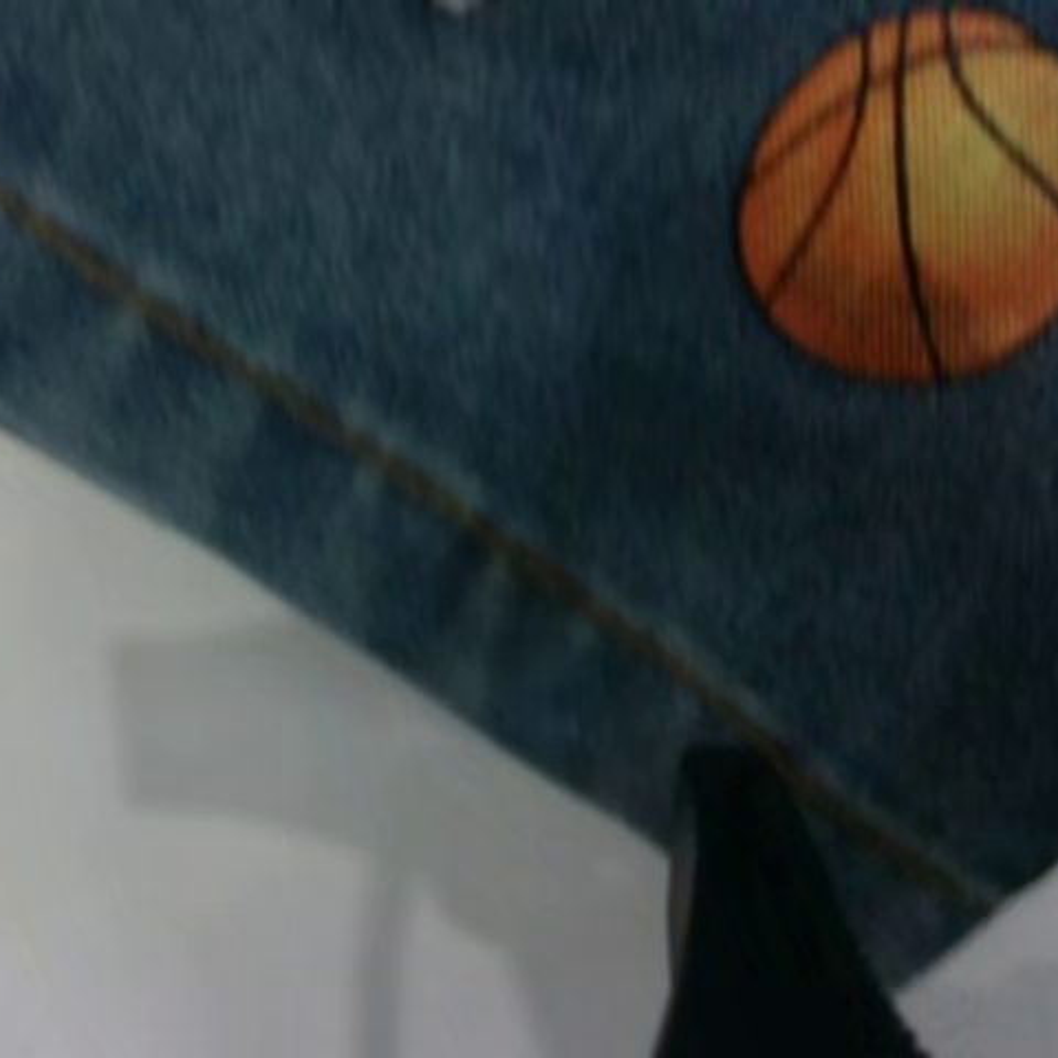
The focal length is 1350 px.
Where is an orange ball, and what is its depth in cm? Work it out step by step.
Location: (924, 190)
Edge pixels: (804, 77), (1051, 323)
Apparent size = √((1051 - 804)² + (323 - 77)²) = 349 px
Real size ≈ 2.9 cm
Distance from the camera = focal length × real size / apparent size = 1350 × 2.9 / 349 = 11.2 cm
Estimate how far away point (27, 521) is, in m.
0.128
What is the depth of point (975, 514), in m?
0.118
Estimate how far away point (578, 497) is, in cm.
12.1
